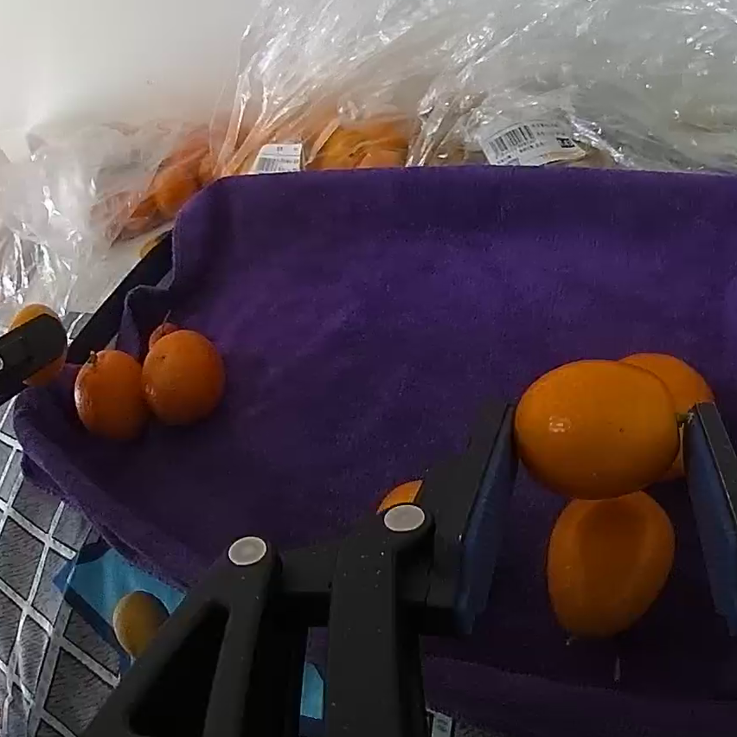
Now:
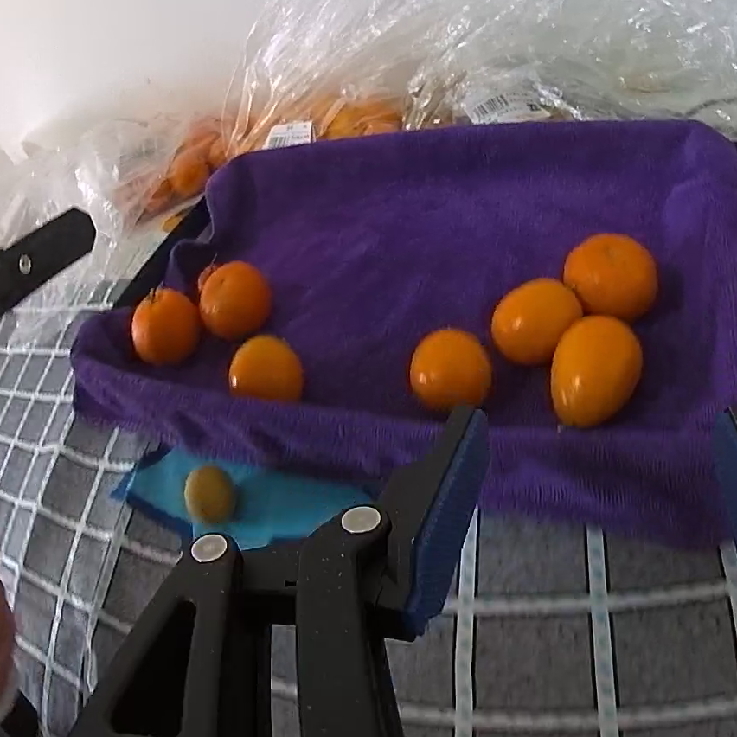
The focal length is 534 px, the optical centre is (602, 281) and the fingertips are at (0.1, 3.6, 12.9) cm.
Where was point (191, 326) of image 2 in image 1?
[133, 403]
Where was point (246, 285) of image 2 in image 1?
[190, 363]
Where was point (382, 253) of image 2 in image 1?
[364, 328]
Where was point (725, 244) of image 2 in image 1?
out of view
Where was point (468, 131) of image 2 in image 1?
[480, 173]
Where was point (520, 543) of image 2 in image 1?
out of view
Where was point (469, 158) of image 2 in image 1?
[479, 209]
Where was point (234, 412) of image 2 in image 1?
[175, 524]
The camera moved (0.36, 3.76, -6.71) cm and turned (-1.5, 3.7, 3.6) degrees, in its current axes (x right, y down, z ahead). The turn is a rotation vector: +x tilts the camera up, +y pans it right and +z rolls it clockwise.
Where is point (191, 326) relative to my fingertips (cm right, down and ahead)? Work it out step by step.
In image 1: (133, 403)
Lens distortion: too large to triangulate
Estimated depth ~ 21.5 cm
Right of the camera ~ -21.2 cm
Down from the camera ~ 2.3 cm
From the fingertips = (right, down, depth) - fingertips = (-21.2, 2.3, 21.5) - (0.1, 3.6, 12.9) = (-21.3, -1.3, 8.6) cm
Between the fingers? no
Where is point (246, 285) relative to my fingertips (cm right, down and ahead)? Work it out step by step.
In image 1: (190, 363)
Lens distortion: too large to triangulate
Estimated depth ~ 22.3 cm
Right of the camera ~ -17.7 cm
Down from the camera ~ 0.2 cm
From the fingertips = (right, down, depth) - fingertips = (-17.7, 0.2, 22.3) - (0.1, 3.6, 12.9) = (-17.8, -3.4, 9.4) cm
Between the fingers? no
